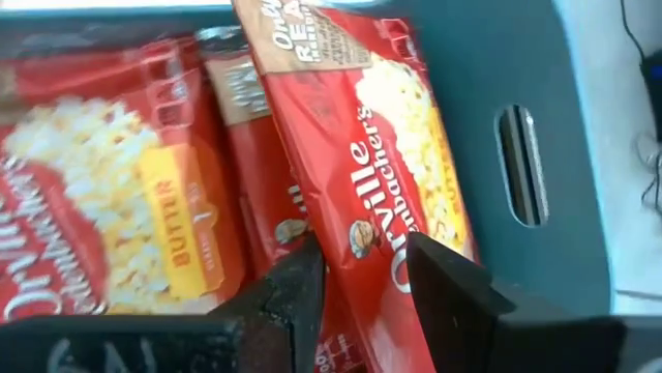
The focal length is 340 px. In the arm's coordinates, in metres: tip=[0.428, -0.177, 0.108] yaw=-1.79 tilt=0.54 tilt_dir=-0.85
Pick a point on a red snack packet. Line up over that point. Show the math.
Red snack packet: at (276, 208)
Where the gripper would land: (363, 245)
Offset right in the picture: about -0.021 m
Offset up in the picture: about 0.013 m
Picture right, in the arm's axes = (cos(yaw), sin(yaw)) = (cos(-1.79), sin(-1.79)) = (-0.217, -0.976)
Picture up, in the arm's axes = (-sin(yaw), cos(yaw)) = (0.976, -0.217)
Move = offset right * picture right + offset up * picture up = -0.021 * (-0.217, -0.976) + 0.013 * (0.976, -0.217) = (0.017, 0.018) m
Target = tip + move = (0.428, -0.177) + (0.017, 0.018) = (0.445, -0.159) m
Length of the move = sqrt(0.017^2 + 0.018^2) = 0.025 m
Already lined up (within 0.02 m)? 0.025 >= 0.02, so no
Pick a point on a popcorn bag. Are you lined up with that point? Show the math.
Popcorn bag: at (120, 241)
Where the gripper would land: (363, 245)
Offset right in the picture: about -0.079 m
Offset up in the picture: about 0.000 m
Picture right, in the arm's axes = (cos(yaw), sin(yaw)) = (cos(-1.79), sin(-1.79)) = (-0.217, -0.976)
Picture up, in the arm's axes = (-sin(yaw), cos(yaw)) = (0.976, -0.217)
Move = offset right * picture right + offset up * picture up = -0.079 * (-0.217, -0.976) + 0.000 * (0.976, -0.217) = (0.017, 0.077) m
Target = tip + move = (0.428, -0.177) + (0.017, 0.077) = (0.445, -0.100) m
Length of the move = sqrt(0.017^2 + 0.077^2) = 0.079 m
Lined up (within 0.02 m)? 0.079 >= 0.02, so no
